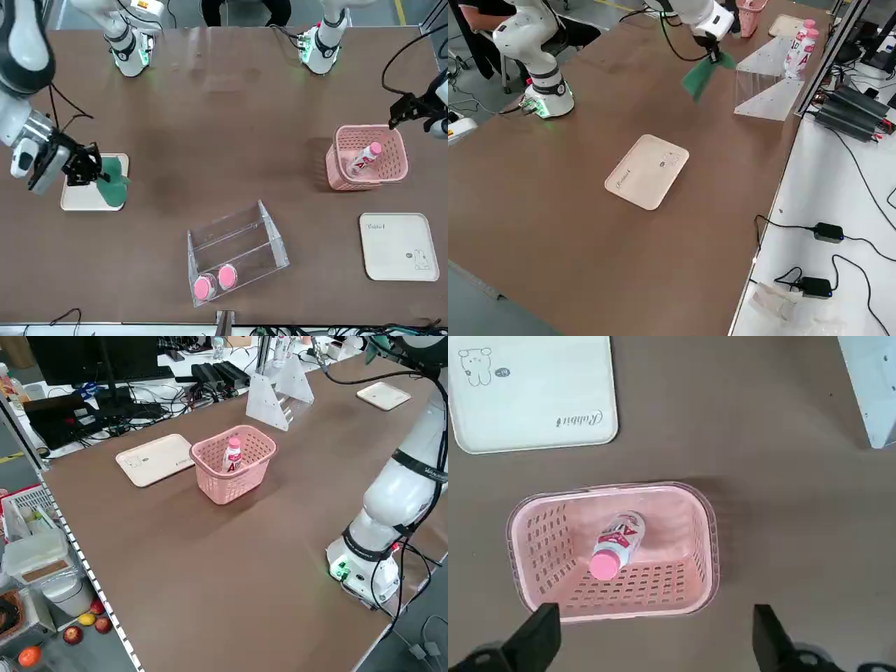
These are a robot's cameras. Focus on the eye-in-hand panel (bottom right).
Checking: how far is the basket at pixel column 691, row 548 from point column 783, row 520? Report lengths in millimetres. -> 184 millimetres
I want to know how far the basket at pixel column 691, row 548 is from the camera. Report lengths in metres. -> 0.628 metres
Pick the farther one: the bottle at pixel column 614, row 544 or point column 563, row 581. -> point column 563, row 581
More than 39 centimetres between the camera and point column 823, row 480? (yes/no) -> yes
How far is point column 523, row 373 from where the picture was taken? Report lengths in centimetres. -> 58.9 centimetres
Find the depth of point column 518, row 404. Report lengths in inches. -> 23.6 inches
